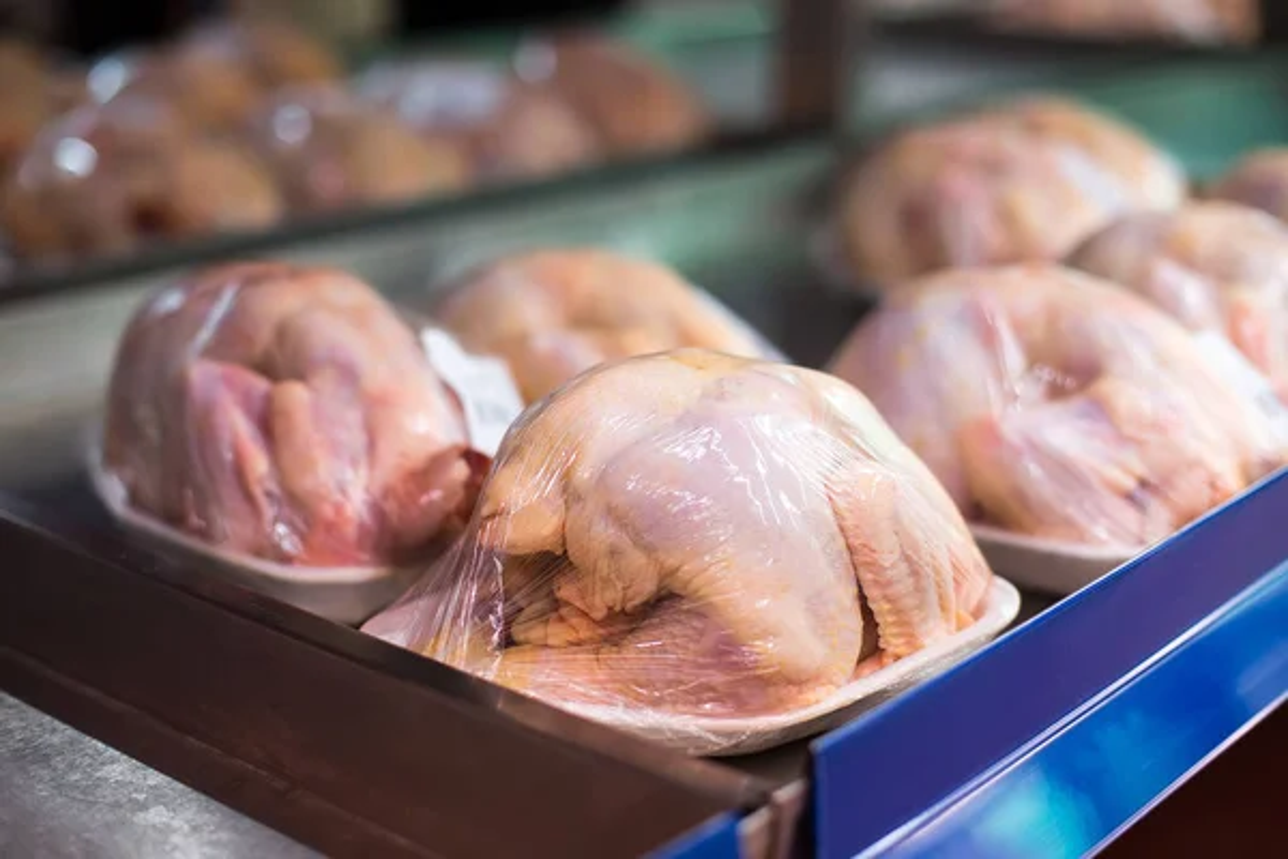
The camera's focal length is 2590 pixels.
What's the z-distance of the white plastic tray near column 250, row 570 from the camera? Around 42.1 inches.
Which is closer: the white label sticker near column 475, row 389, the packaged meat near column 696, row 548? The packaged meat.
The packaged meat near column 696, row 548 to the white plastic tray near column 250, row 570, how far? Around 8.8 inches.
Straight-line distance, the white label sticker near column 475, row 389 to pixel column 275, row 516? Around 4.2 inches.
21 inches: is pixel column 112, row 643 farther than that from the camera? Answer yes or no. Yes.
camera to pixel column 5, row 589 distance pls Around 40.9 inches.
